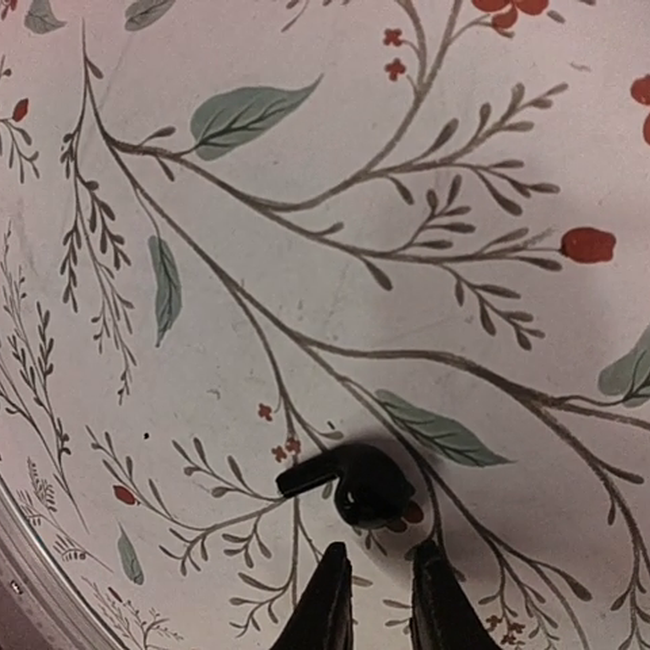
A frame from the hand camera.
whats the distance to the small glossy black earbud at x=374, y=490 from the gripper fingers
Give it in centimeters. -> approx. 1.8 cm
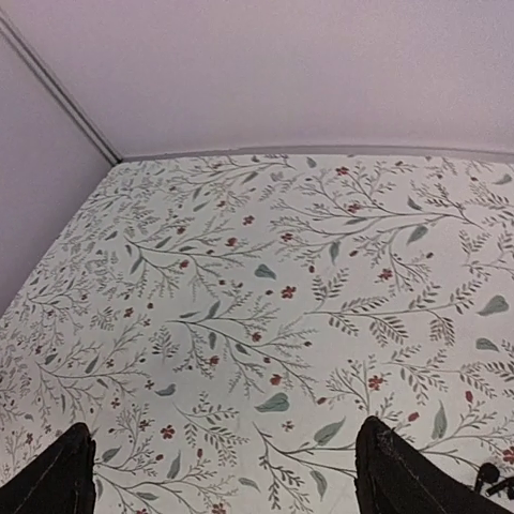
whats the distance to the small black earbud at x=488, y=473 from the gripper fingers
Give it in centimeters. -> approx. 24.3 cm
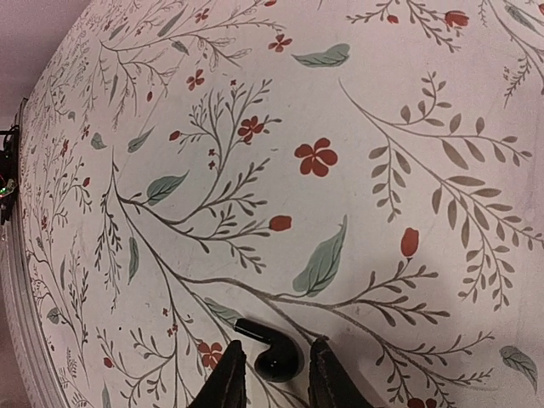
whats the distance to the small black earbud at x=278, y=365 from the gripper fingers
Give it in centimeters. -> approx. 0.7 cm
